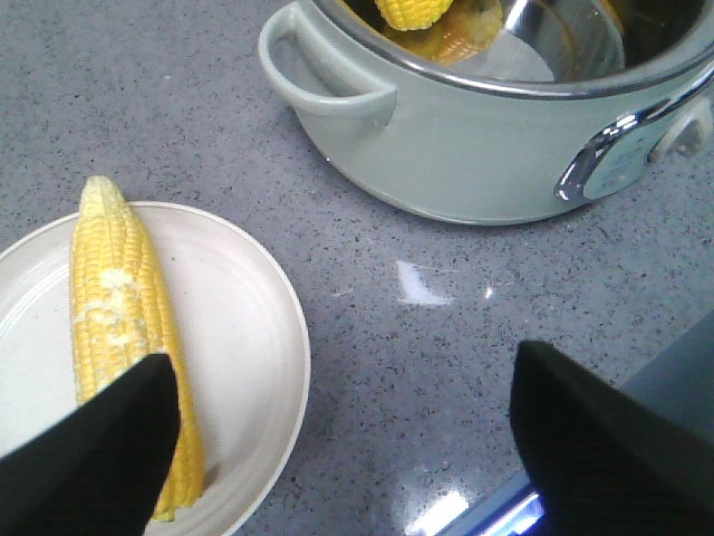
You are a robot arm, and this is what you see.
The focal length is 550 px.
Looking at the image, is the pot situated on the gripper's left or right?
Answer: Going by the photo, right.
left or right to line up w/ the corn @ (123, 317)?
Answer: Left for the corn @ (123, 317).
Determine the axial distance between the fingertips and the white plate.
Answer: Roughly 18.2 cm ahead of the tips.
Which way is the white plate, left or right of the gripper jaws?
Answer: Left, no doubt.
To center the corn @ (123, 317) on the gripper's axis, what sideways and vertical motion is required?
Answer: It's 10.7 cm left and 6.2 cm down in the gripper's frame.
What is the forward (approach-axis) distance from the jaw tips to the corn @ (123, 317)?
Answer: That'd be 14.0 cm.
